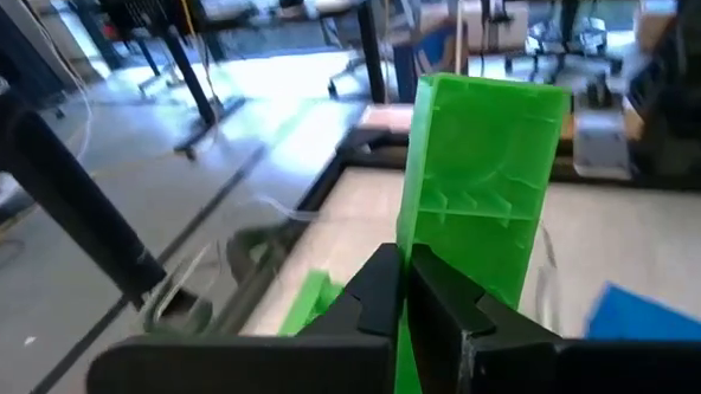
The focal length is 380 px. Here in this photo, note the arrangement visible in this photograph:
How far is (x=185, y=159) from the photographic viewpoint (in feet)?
8.190

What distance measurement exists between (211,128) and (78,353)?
1.715 m

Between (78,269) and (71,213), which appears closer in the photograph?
(71,213)

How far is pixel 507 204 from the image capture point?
0.325 ft

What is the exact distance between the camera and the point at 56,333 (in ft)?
5.064

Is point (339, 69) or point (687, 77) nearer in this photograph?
point (687, 77)

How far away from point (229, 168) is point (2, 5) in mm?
2726

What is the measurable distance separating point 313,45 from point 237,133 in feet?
3.467

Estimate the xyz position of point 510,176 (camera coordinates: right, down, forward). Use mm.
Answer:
(41, -5, 98)

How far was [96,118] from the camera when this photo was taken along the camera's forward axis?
134.84 inches

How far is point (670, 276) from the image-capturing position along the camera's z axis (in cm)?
30.9

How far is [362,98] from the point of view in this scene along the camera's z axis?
8.674ft

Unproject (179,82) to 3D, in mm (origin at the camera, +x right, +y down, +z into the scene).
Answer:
(-1583, -1063, 3567)

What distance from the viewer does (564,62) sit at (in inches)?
89.07

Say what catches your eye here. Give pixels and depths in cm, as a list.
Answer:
- green block (478, 176): 9.8 cm

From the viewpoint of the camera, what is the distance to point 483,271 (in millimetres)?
104

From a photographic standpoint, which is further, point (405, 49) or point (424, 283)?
point (405, 49)

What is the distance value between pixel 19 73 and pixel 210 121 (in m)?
1.963
